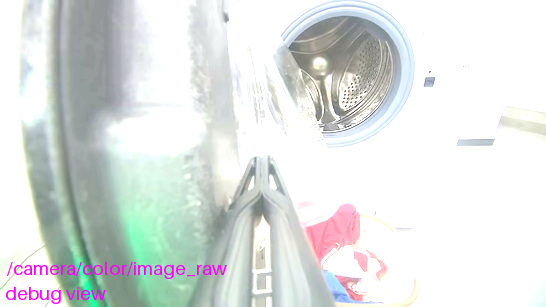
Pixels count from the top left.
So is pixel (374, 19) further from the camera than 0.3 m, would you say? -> Yes
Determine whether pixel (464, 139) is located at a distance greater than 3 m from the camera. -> No
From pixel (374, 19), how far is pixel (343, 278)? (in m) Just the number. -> 0.590
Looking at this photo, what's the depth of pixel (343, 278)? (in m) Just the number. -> 0.497
